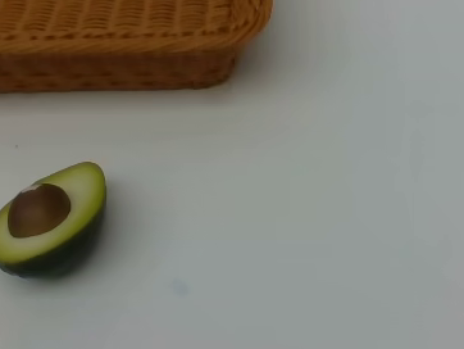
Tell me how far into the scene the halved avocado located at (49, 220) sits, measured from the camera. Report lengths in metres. 0.438 metres
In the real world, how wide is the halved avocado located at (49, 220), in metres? 0.075 metres
